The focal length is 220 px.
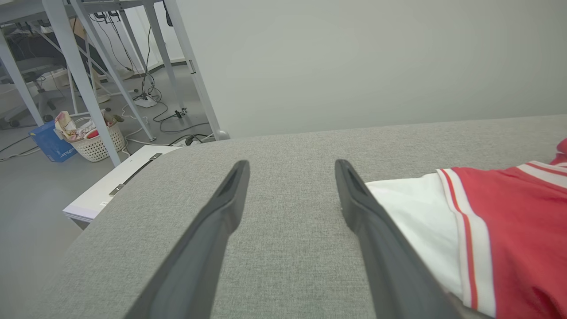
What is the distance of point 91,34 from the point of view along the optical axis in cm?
92.7

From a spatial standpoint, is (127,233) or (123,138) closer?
(127,233)

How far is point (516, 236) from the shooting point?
0.499 ft

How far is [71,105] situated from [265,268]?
261.2 centimetres

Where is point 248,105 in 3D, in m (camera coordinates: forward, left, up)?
(0.605, 0.097, 0.132)

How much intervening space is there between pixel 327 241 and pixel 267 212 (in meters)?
0.071

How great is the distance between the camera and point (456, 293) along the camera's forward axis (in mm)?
148

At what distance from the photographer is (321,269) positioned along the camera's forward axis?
176mm

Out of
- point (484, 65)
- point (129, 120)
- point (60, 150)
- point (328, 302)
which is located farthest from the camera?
point (129, 120)

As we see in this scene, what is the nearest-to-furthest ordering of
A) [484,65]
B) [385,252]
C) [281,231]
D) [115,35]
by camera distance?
[385,252] → [281,231] → [484,65] → [115,35]

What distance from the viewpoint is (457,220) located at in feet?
0.568

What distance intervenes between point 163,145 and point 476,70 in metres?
1.303

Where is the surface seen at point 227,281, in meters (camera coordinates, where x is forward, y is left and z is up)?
(0.181, 0.048, -0.109)

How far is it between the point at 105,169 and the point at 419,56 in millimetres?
1391

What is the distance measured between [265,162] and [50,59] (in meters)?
2.437

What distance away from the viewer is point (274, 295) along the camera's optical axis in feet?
0.545

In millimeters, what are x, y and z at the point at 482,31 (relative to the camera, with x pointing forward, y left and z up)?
(424, -411, 250)

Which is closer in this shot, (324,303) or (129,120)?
(324,303)

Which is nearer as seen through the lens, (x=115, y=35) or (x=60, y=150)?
(x=60, y=150)

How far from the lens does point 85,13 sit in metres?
0.889

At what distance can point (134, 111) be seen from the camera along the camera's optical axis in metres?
1.136

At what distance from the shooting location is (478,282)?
5.67 inches

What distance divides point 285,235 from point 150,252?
14.1 centimetres
